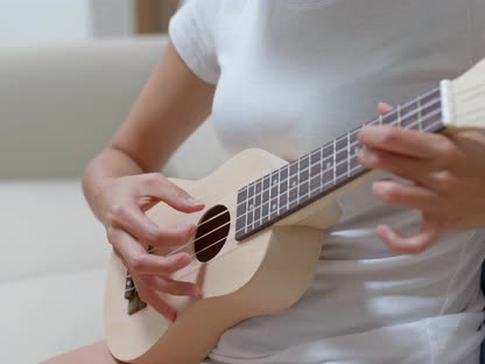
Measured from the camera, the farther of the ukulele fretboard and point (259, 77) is point (259, 77).
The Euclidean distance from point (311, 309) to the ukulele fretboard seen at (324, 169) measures 18 cm.
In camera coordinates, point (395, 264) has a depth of 102 cm.
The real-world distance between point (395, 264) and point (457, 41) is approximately 19 cm.
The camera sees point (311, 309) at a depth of 103 cm.
